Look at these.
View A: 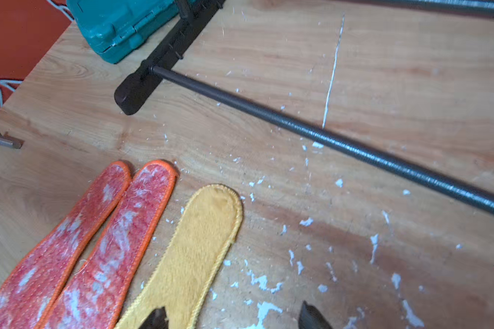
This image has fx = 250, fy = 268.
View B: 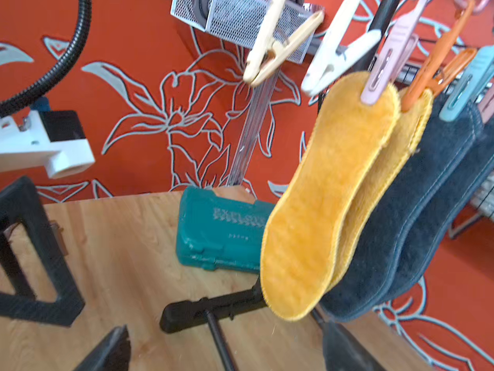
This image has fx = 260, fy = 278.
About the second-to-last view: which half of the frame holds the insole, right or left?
Left.
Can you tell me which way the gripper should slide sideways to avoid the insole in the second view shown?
Left.
